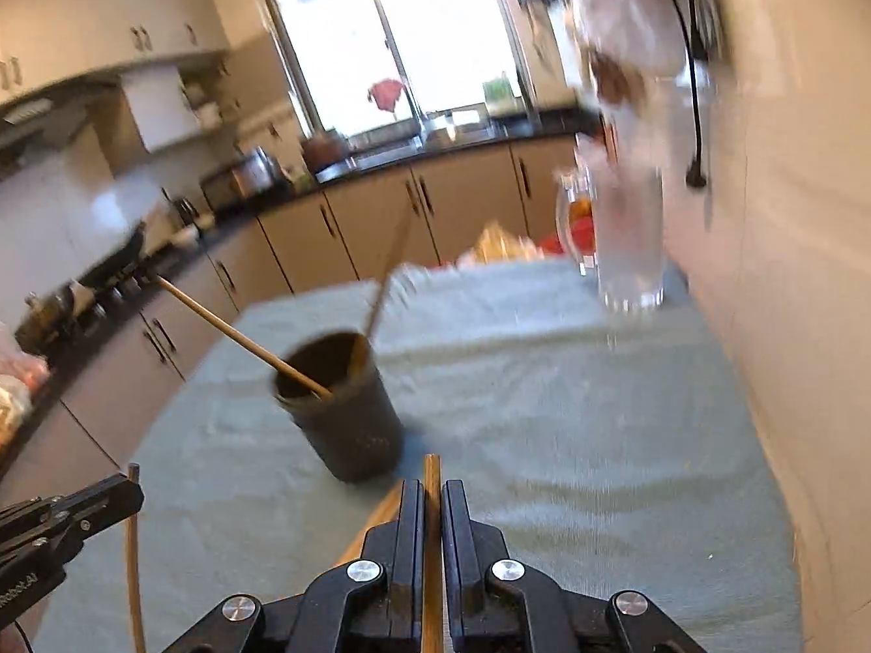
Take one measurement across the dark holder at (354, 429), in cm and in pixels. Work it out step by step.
Actual size ≈ 11.9 cm
Edges: (311, 341), (366, 479)
Size in the image = √((366 - 311)² + (479 - 341)²) = 149 px
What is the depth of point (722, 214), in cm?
41.7
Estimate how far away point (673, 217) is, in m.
0.63
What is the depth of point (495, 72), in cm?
141.1
